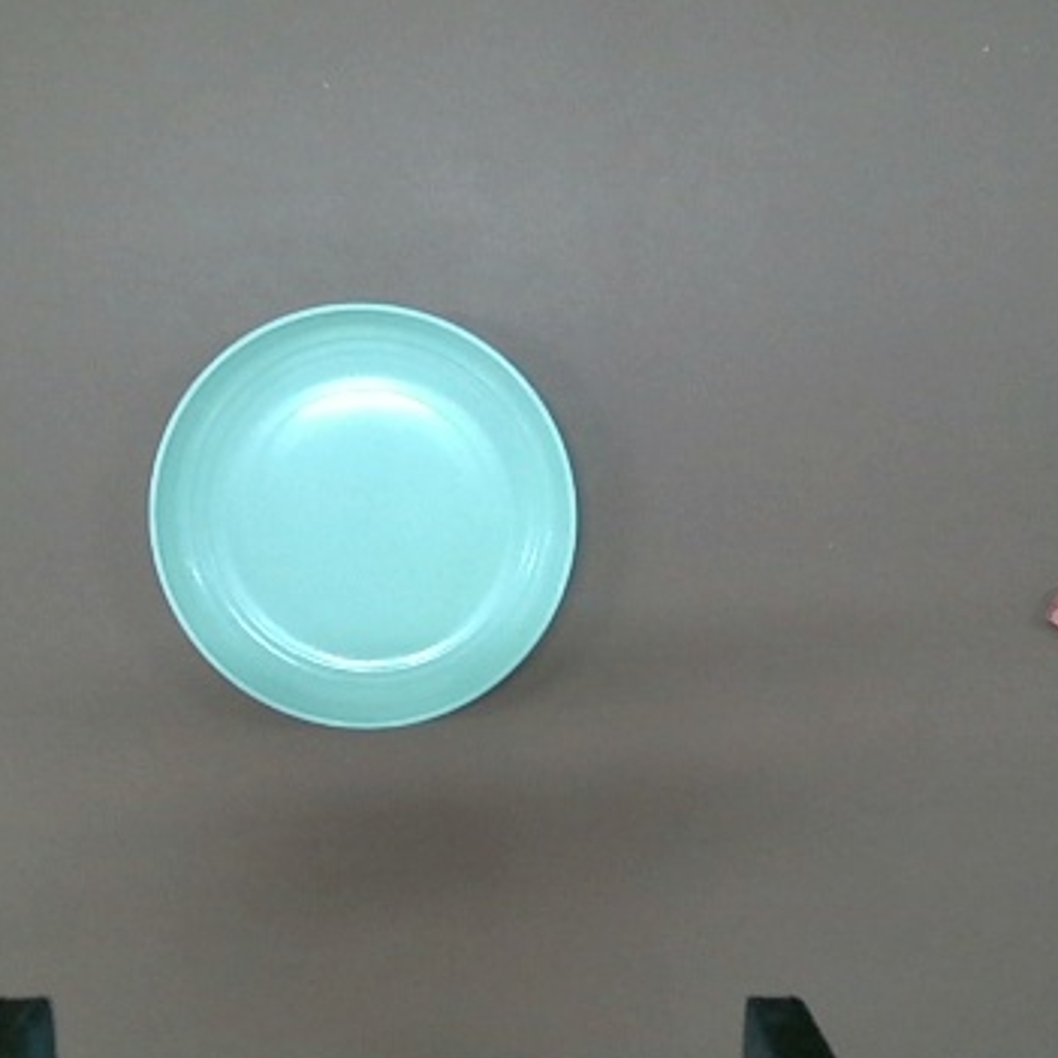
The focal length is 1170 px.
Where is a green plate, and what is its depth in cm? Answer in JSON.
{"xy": [363, 480], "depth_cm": 55.7}
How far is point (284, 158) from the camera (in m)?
0.539
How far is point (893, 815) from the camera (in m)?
0.585
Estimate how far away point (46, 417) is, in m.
0.557
